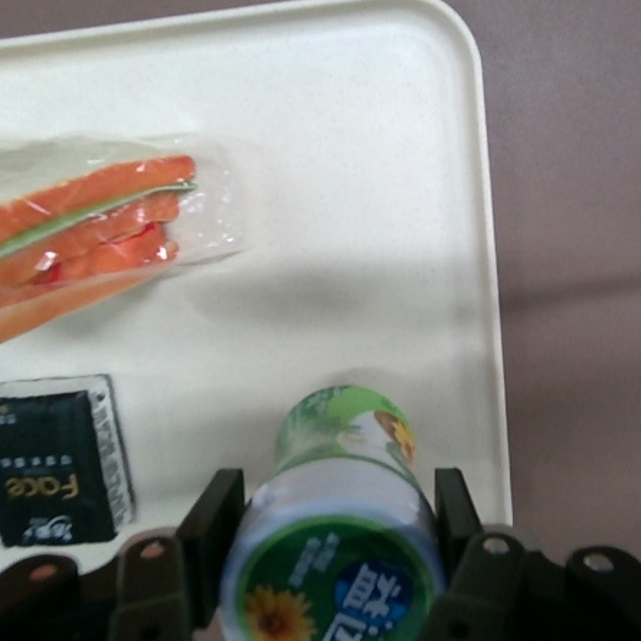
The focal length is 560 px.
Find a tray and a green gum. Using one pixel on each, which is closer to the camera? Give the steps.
Tray: at (386, 170), depth ~ 23.8 cm
Green gum: at (337, 507), depth ~ 12.2 cm
Compare the depths: 12.2 < 23.8
Answer: green gum
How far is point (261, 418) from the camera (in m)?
0.261
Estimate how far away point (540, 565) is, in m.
0.106
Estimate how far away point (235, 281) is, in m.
0.249
